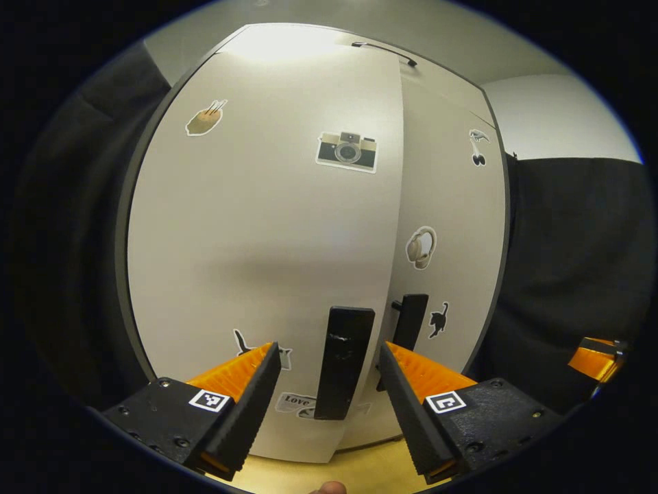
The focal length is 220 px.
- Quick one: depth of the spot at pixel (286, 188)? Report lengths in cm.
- 15.4 cm
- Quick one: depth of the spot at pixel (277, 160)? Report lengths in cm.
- 15.2 cm
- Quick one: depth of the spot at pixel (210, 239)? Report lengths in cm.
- 14.9 cm
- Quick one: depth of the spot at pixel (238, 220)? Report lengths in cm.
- 15.1 cm
